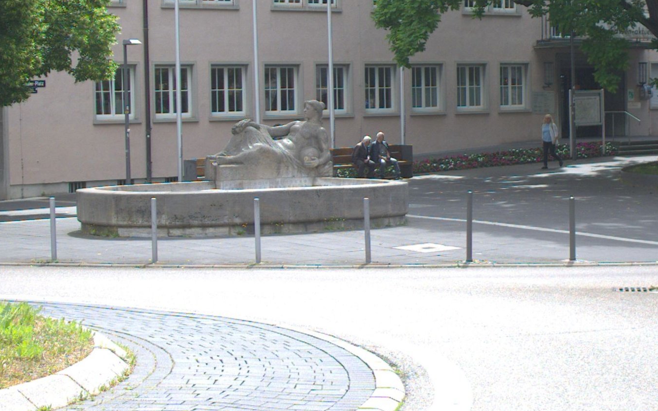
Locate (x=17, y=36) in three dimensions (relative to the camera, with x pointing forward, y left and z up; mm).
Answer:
(33984, 6320, 3414)

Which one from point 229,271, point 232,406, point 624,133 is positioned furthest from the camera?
point 624,133

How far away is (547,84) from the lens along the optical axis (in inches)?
2217

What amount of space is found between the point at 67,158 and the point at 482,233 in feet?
64.9

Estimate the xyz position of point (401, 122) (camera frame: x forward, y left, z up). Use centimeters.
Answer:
(5251, -227, 259)

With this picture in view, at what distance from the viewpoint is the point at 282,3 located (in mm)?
49589

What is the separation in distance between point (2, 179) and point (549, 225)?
68.5 ft

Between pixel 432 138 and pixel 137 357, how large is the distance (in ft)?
136

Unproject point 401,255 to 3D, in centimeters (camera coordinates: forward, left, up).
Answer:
(2525, -110, -74)

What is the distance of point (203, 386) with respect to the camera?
37.2 feet

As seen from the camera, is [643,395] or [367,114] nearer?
[643,395]

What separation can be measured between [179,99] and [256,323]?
107ft

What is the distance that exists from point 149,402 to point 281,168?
71.3 feet

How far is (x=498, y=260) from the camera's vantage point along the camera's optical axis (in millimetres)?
24536

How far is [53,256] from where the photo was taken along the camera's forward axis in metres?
25.7

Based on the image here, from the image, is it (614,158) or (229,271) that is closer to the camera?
(229,271)

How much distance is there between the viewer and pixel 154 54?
154 feet

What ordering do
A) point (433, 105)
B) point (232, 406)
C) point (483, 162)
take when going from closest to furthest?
1. point (232, 406)
2. point (483, 162)
3. point (433, 105)

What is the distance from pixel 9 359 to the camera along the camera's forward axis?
426 inches

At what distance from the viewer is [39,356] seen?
11.1 metres

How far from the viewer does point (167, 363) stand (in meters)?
12.7

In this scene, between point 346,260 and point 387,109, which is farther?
point 387,109

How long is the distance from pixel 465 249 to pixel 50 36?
12962 millimetres
